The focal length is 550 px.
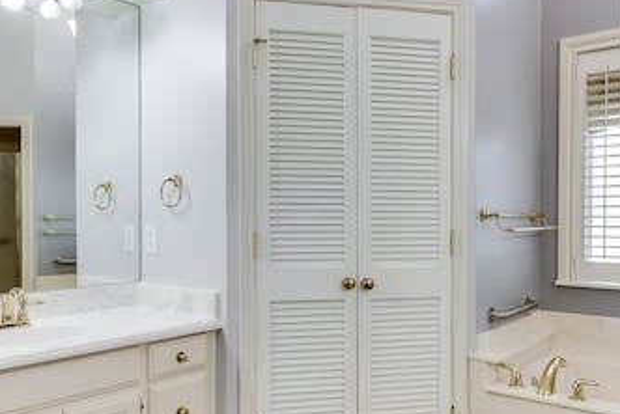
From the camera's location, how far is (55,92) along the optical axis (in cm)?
258

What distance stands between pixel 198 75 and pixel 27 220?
949 mm

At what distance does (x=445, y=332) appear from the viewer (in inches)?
92.3

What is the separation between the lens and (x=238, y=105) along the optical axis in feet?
7.43

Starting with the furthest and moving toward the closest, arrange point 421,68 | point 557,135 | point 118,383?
point 557,135
point 421,68
point 118,383

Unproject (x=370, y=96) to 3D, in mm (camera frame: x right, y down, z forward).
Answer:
(265, -464, 2320)

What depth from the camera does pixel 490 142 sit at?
254 centimetres

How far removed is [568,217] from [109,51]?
2.49 metres

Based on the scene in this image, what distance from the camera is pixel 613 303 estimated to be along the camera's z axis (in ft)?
9.18

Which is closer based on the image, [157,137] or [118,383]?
[118,383]

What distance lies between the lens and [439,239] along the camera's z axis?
2356mm

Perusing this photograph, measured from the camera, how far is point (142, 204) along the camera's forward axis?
2641 mm

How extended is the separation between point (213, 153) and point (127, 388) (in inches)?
37.3

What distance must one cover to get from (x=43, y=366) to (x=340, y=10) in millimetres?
1701

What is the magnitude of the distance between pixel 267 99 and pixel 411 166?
2.16 ft

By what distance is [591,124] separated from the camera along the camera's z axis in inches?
114

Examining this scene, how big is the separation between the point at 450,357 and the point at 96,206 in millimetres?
1735

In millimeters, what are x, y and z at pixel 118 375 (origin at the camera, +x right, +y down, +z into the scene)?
(-654, 592, 1996)

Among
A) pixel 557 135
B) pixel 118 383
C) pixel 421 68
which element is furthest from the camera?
pixel 557 135

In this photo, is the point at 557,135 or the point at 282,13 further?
the point at 557,135

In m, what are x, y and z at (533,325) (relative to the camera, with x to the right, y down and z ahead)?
(1.24, 0.66, 2.91)

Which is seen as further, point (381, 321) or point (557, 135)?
point (557, 135)

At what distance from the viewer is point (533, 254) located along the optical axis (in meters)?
2.96
